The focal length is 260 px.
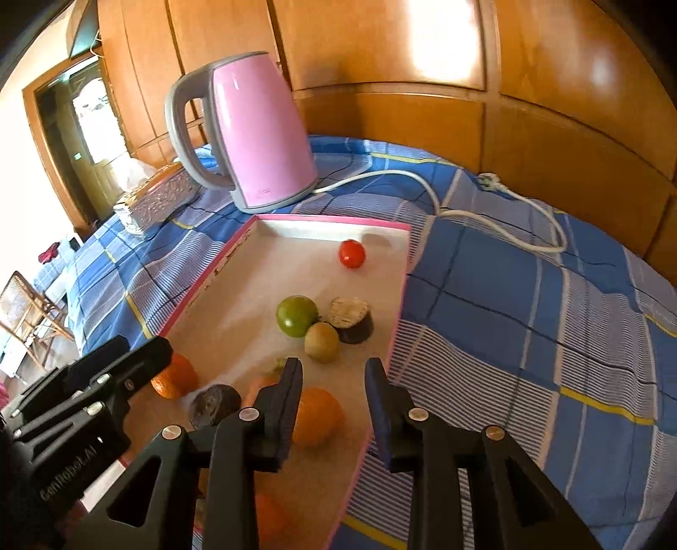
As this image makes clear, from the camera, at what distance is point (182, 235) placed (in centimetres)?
38.1

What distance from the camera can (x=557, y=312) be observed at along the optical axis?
0.189 metres

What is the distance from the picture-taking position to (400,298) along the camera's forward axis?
18.7 cm

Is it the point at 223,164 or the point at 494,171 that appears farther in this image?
the point at 494,171

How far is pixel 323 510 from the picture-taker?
0.120 m

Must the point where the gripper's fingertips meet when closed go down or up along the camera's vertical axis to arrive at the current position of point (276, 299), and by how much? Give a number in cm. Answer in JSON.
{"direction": "up", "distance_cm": 3.3}

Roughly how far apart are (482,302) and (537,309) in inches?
2.48

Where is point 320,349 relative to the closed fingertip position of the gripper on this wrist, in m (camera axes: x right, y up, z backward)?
(-0.010, -0.001, -0.050)

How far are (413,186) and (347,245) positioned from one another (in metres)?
0.198

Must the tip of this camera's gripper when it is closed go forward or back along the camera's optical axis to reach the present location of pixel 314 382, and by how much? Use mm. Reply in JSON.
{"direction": "forward", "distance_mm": 53}

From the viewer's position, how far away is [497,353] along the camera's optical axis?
0.588 ft

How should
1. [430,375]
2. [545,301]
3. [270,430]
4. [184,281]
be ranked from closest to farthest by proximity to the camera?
[270,430], [430,375], [545,301], [184,281]

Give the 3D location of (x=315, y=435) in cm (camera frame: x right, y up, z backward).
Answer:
(-1.0, -8.3, -13.8)

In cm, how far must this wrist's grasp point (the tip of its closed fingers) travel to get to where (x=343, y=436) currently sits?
6.1

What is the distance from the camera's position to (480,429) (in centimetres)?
14.2

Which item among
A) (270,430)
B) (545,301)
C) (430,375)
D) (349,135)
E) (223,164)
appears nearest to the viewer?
(270,430)

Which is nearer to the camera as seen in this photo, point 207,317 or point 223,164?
point 207,317

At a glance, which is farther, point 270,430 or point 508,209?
point 508,209

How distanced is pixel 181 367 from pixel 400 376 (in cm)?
16.6

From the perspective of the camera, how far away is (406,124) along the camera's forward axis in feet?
1.182

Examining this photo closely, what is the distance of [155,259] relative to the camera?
342mm

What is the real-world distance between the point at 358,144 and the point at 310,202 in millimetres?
176

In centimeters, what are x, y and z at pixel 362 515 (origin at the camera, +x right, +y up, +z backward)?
(1.8, -13.4, -11.6)

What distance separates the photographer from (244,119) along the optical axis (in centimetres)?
26.2

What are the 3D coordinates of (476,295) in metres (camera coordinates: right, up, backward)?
(0.134, 0.000, -0.218)

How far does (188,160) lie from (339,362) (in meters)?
0.297

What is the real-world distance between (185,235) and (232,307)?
0.227 metres
